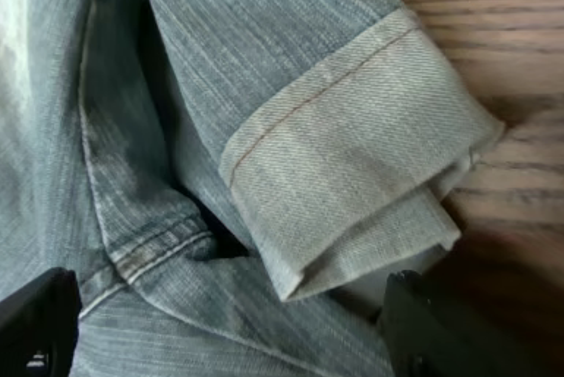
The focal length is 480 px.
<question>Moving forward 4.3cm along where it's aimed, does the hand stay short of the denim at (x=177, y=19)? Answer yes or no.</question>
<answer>yes</answer>
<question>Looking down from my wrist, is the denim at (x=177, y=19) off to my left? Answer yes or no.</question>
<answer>yes</answer>
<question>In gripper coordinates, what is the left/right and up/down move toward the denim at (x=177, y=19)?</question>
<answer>left 1.6cm / up 4.0cm</answer>
